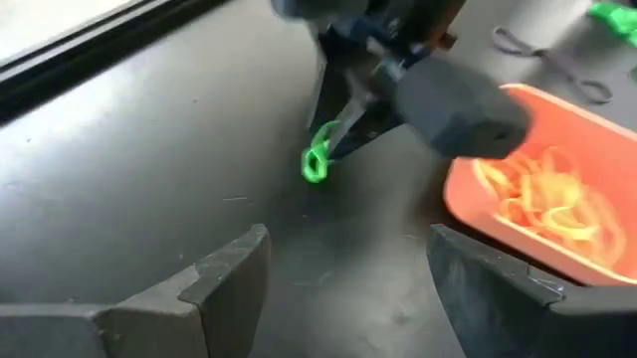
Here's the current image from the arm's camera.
How far are the tips of the gripper jaws from the orange basket located at <494, 214>? Answer: 13.9 cm
